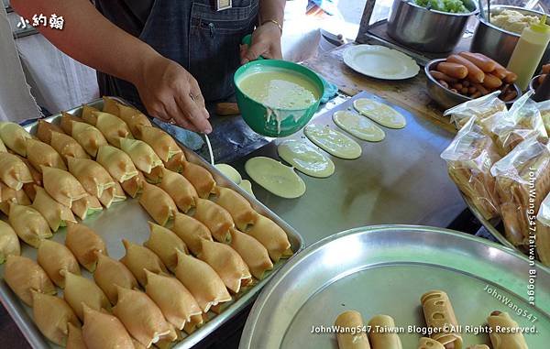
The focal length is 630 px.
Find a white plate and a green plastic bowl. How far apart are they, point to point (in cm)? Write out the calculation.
White plate: pixel (380, 62), depth ≈ 165.9 cm
Green plastic bowl: pixel (267, 114), depth ≈ 114.5 cm
Difference across the image ≈ 34.5 cm
Depth difference = 165.9 - 114.5 = 51.4 cm
Straight-line distance = √(difference across the image² + depth difference²) = √(34.5² + 51.4²) = 61.9 cm
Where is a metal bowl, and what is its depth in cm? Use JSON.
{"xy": [447, 93], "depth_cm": 145.0}
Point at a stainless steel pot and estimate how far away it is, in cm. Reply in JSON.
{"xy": [500, 37], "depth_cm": 158.4}
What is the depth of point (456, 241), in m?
1.054
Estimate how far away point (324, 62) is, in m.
1.654
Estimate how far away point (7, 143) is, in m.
1.095
